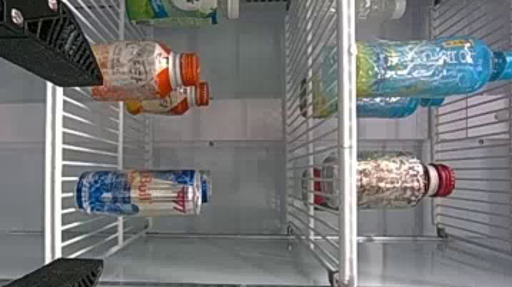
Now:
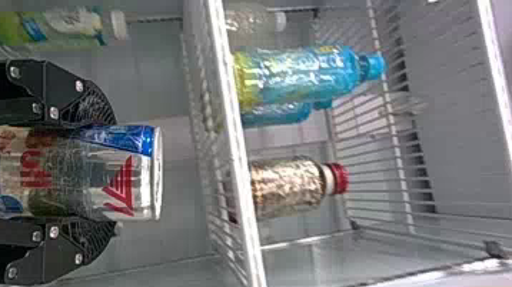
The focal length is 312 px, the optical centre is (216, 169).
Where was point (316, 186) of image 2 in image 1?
[419, 185]
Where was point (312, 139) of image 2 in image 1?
[408, 136]
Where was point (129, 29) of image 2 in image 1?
[240, 8]
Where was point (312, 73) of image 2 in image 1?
[435, 68]
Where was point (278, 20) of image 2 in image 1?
[396, 6]
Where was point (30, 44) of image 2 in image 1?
[153, 20]
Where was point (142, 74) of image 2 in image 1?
[242, 54]
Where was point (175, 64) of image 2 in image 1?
[275, 46]
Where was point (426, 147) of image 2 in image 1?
out of view
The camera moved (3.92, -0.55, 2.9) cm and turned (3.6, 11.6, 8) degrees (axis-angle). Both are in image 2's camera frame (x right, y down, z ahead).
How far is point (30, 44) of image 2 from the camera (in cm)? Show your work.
Same point in image 1: (153, 20)
Lens distortion: small
Without the rotation = (153, 20) rotated by (-3.6, -11.6, -8) degrees = (66, 49)
Parallax in x = 66 − 30 = 36 px
Pixels from centre = 66 − 216 = -150 px
Depth = (focal length × move right − pixels from centre × move ahead) / parallax = (312 × 3.92 − (-150) × 2.9) / 36 = (1223.04 − (-435)) / 36 = 1658.04 / 36 = 46.1 cm
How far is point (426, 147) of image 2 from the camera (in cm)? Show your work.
Same point in image 1: out of view, so can't triangulate
Depth by eye ≈ 61.7 cm
